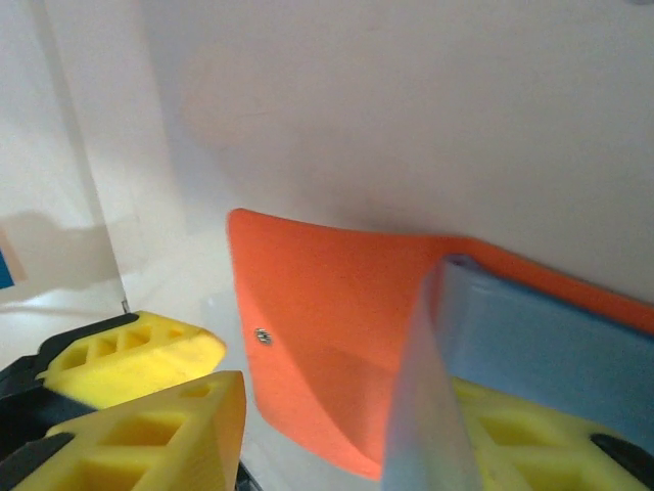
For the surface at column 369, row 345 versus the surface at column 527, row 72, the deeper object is the surface at column 369, row 345.
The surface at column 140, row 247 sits 43.6 cm from the camera.
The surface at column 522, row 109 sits 8.7 cm from the camera.
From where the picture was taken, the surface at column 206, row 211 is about 25.1 cm away.
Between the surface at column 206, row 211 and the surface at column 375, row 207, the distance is 14.9 cm.
